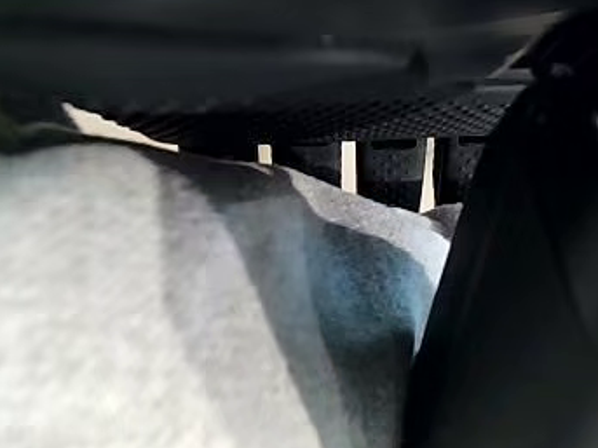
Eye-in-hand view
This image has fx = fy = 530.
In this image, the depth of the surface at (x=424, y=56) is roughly 6 centimetres.
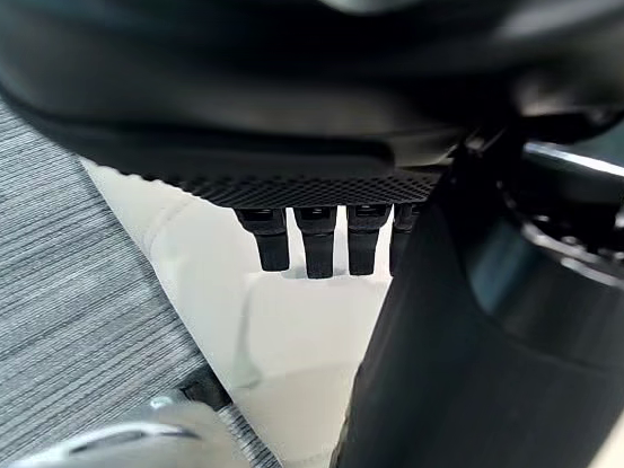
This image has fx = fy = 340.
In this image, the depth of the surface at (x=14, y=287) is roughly 70 centimetres.
